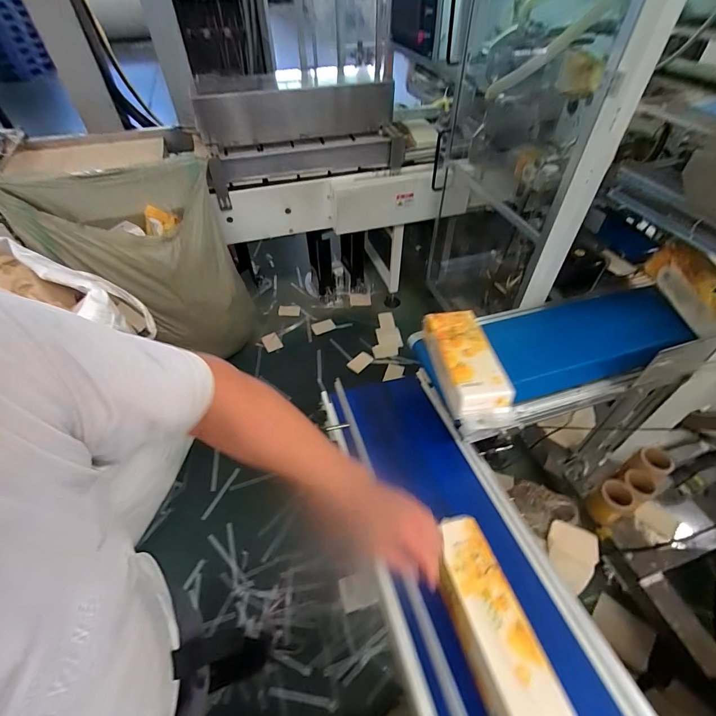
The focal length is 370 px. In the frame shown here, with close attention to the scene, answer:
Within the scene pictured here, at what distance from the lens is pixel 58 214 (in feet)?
4.35

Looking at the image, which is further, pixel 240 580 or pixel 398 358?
pixel 398 358

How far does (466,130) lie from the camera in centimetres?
176.2

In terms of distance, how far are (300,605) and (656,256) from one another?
166.6 cm

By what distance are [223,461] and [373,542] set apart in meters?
1.27

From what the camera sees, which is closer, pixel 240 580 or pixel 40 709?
pixel 40 709

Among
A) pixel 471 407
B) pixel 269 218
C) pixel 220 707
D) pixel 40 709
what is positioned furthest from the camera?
pixel 269 218

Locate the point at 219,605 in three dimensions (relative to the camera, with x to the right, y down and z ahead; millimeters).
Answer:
(-469, 841, 1263)

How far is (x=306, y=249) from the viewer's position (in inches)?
93.61

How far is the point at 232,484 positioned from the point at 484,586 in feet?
3.77

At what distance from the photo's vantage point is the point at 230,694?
1.11 meters

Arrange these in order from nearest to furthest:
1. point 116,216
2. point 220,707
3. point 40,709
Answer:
point 40,709, point 220,707, point 116,216

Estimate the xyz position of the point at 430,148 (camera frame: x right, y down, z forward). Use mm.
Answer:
(330, -955, 1695)

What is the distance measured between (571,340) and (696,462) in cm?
68.0

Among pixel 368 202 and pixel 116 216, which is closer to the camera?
pixel 116 216

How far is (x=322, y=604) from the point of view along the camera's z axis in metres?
1.26

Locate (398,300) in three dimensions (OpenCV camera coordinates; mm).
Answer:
(245, -343, 2236)

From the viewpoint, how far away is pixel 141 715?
0.31 metres

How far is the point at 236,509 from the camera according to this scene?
4.849 ft

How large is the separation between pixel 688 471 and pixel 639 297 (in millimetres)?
658

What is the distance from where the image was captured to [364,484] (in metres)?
0.49

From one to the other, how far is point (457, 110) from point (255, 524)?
2034 mm

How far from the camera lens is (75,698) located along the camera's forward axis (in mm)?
228
